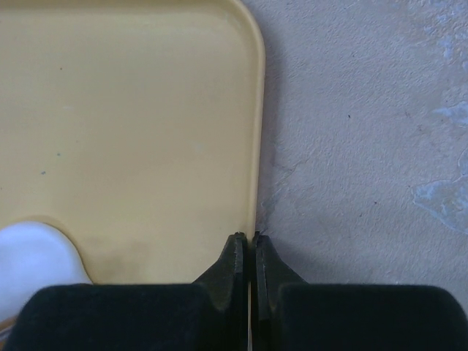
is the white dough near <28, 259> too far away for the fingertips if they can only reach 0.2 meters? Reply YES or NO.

NO

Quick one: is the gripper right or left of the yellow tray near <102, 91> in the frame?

right

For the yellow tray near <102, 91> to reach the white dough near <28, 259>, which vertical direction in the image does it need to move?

down

